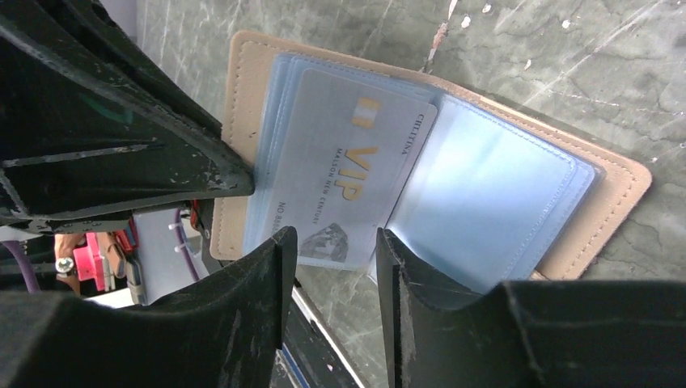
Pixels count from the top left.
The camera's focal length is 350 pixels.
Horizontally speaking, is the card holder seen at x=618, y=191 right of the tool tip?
yep

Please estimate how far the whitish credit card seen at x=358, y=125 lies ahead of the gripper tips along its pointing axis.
2.6 centimeters

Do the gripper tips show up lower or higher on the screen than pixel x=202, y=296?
higher

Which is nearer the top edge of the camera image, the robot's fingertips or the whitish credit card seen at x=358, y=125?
the whitish credit card seen at x=358, y=125

